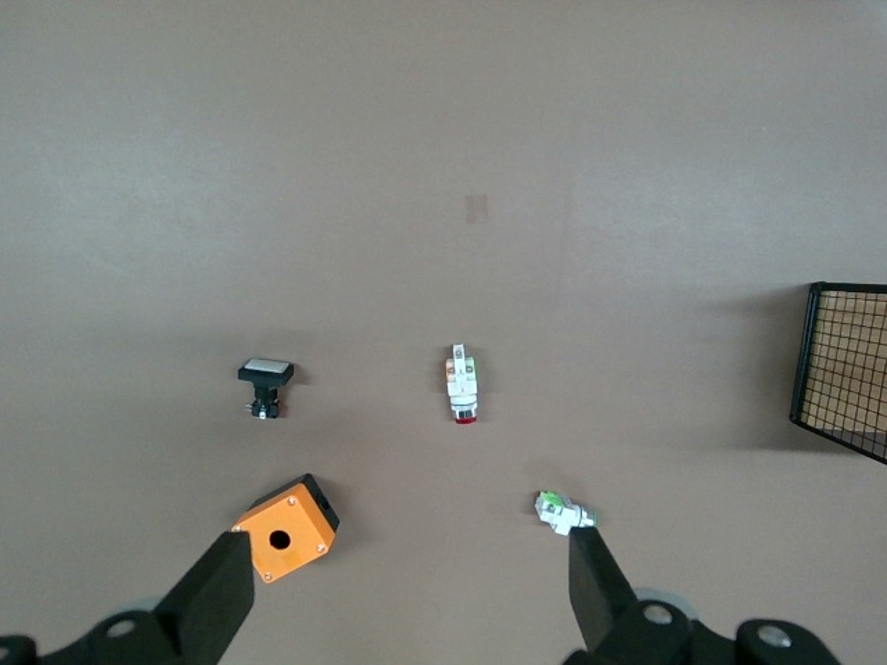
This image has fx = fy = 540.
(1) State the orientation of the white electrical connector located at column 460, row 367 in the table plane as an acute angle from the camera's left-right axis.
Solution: around 85°
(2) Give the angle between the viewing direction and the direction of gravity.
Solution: around 7°
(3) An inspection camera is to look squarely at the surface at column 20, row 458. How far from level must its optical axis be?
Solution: around 90°
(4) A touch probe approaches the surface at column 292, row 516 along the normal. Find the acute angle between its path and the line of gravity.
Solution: around 4°
